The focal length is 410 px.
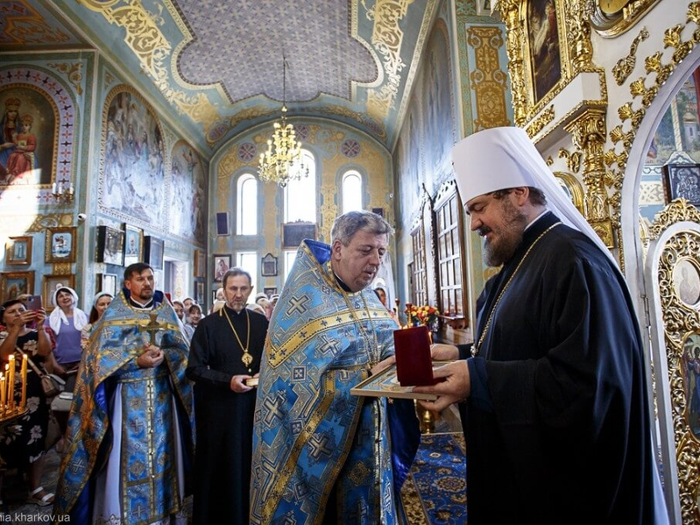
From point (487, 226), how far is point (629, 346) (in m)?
0.63

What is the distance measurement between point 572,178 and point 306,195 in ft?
47.2

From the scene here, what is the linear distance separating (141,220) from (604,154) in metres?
11.0

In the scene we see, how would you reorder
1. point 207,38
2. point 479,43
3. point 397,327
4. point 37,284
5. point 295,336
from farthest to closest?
point 207,38, point 37,284, point 479,43, point 397,327, point 295,336

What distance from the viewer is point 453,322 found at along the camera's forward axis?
272 inches

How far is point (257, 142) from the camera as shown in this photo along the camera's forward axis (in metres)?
17.0

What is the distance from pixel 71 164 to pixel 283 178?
17.0 ft

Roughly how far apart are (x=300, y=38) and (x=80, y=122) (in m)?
5.69

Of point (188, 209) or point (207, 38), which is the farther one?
point (188, 209)

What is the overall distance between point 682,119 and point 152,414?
736 cm

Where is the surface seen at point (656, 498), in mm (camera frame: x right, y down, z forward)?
(1039, 798, 1376)

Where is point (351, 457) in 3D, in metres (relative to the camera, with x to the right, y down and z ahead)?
(0.01, 0.99, 2.08)

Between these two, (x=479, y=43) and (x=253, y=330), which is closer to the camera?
(x=253, y=330)

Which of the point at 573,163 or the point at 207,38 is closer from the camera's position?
the point at 573,163

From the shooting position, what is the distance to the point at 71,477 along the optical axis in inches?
121

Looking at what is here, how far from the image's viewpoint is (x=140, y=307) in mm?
3471

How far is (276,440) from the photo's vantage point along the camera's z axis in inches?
80.3

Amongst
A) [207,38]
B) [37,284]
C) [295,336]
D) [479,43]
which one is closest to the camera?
[295,336]

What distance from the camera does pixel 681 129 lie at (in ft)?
18.7

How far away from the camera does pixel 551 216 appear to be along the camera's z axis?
5.10ft

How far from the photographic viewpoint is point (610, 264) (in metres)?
1.36

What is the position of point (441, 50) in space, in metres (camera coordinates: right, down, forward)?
(1.66, -3.84, 7.44)

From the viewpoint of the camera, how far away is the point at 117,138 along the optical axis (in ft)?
32.5
